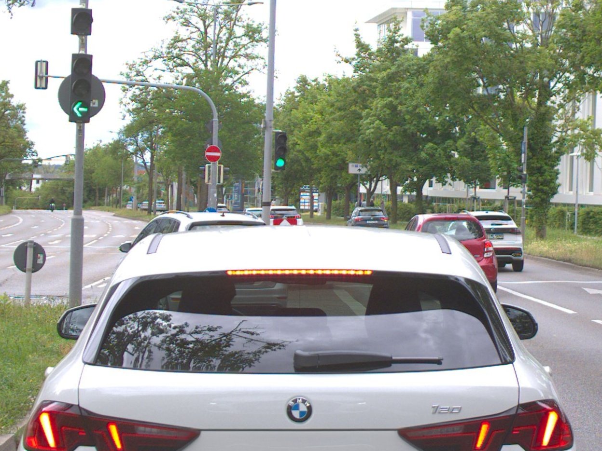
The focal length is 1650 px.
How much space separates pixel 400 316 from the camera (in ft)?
15.3

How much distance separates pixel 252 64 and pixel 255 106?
14154 mm

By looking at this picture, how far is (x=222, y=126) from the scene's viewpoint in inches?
2233

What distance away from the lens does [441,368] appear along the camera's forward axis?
15.6ft

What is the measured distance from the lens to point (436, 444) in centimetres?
461

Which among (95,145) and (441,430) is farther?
(95,145)

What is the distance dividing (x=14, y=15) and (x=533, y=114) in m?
51.5

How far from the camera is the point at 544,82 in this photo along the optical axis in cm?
6154

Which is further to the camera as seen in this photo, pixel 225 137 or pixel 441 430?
pixel 225 137

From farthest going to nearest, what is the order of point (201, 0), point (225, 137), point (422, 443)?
point (201, 0), point (225, 137), point (422, 443)

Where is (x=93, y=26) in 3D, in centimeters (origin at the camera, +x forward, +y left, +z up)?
(2060, 257, 245)

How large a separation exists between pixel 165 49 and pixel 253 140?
14736 millimetres

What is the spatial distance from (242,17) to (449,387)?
74.3m

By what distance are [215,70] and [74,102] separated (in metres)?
43.9

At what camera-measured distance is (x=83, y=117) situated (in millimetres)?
20699

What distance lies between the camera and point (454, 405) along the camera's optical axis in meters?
4.62

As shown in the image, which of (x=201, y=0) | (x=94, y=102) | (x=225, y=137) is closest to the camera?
(x=94, y=102)

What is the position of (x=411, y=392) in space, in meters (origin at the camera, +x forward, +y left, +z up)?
(4.63, -0.31, -0.47)

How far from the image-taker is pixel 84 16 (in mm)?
20401

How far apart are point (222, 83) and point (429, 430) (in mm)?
60138

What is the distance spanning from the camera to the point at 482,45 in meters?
60.7

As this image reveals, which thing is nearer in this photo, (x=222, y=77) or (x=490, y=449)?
(x=490, y=449)

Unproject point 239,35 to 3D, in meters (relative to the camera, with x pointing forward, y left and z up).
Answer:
(75.48, 2.82, 8.58)
